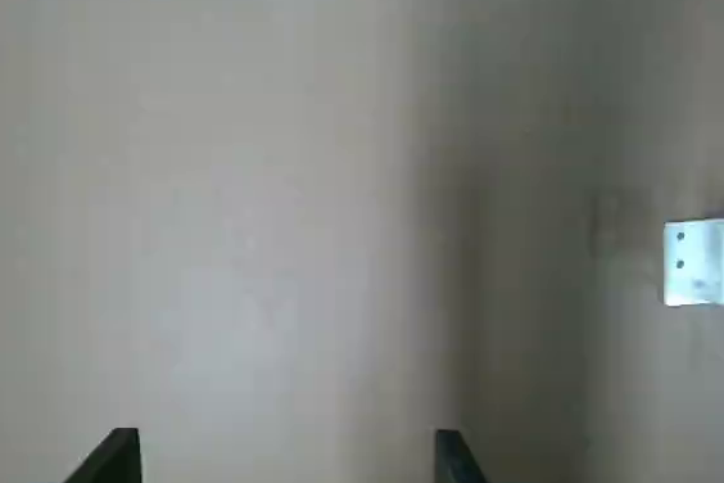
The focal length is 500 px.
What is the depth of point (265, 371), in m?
0.633
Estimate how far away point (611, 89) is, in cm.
56.0
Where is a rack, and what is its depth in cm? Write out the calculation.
Location: (696, 262)
Edges: (693, 220), (693, 305)
Apparent size = 305 - 220 = 85 px
True size ≈ 10.2 cm
Depth = focal length × true size / apparent size = 500 × 10.2 / 85 = 60.0 cm
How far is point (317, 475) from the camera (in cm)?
65.4
